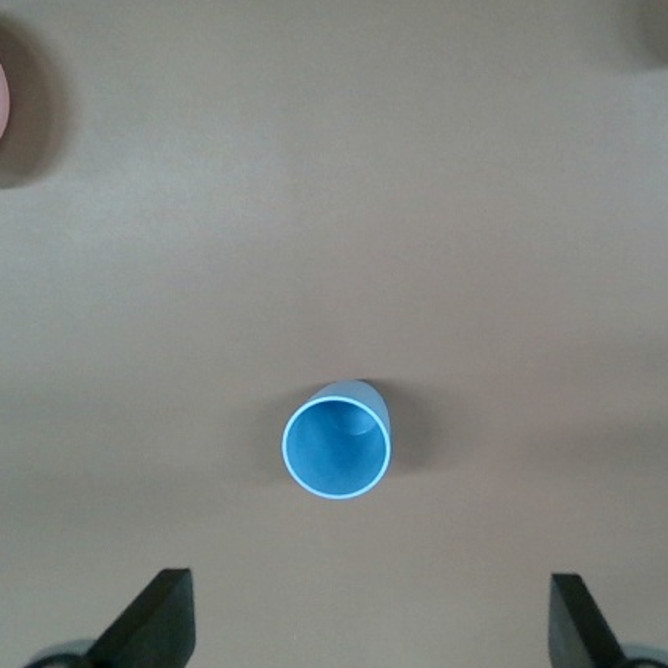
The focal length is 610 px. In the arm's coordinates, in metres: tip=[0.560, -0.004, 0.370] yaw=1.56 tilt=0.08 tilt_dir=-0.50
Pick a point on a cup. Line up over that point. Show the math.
Cup: pixel (338, 438)
Spot straight below the gripper: (415, 357)
Gap right in the picture ≈ -0.066 m
Gap up in the picture ≈ -0.066 m
Picture right, in the arm's axes = (cos(yaw), sin(yaw)) = (cos(1.56), sin(1.56)) = (0.011, 1.000)
Picture up, in the arm's axes = (-sin(yaw), cos(yaw)) = (-1.000, 0.011)
Move = gap right · picture right + gap up · picture up = -0.066 · (0.011, 1.000) + (-0.066) · (-1.000, 0.011) = (0.065, -0.067) m
New position = tip + move = (0.560, -0.004) + (0.065, -0.067) = (0.625, -0.071) m
Length of the move = √(0.065² + (-0.067)²) = 0.093 m
Lined up before moving (within 0.02 m)? 0.093 ≥ 0.02, so no
